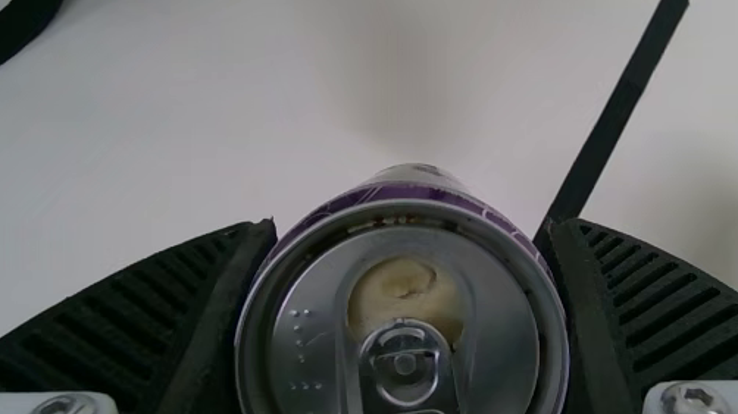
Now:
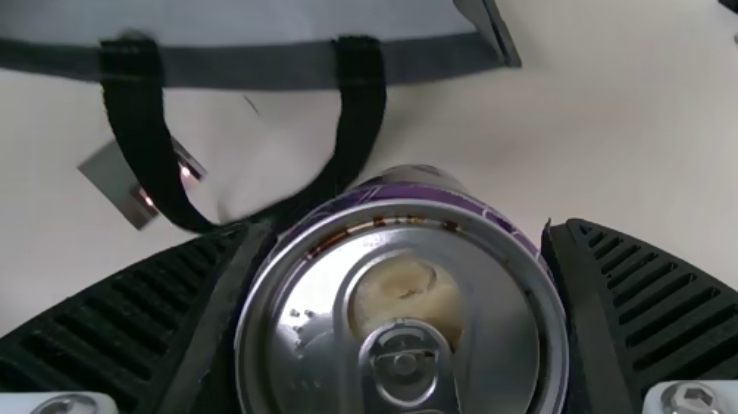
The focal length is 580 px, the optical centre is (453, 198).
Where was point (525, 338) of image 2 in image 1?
moved
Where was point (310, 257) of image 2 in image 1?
moved
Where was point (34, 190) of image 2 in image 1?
out of view
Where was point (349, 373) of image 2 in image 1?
moved
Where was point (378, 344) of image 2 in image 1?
moved
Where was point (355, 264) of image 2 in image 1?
moved
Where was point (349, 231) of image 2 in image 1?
moved
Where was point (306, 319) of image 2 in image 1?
moved
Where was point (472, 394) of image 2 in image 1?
moved
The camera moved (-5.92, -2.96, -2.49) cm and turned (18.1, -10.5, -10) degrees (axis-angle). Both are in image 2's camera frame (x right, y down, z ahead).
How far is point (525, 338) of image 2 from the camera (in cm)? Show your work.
Same point in image 1: it moved, so can't triangulate
Depth ~ 9.6 cm
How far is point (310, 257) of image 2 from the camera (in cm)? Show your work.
Same point in image 1: it moved, so can't triangulate
Depth ~ 9.4 cm
